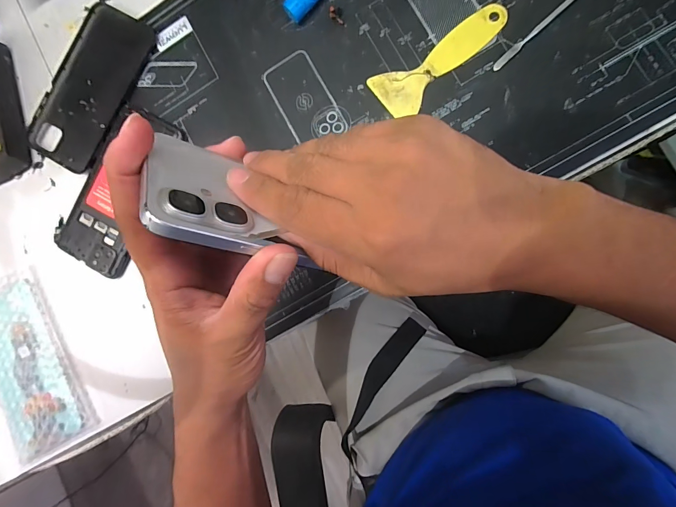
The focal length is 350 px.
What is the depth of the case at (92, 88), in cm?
34.1
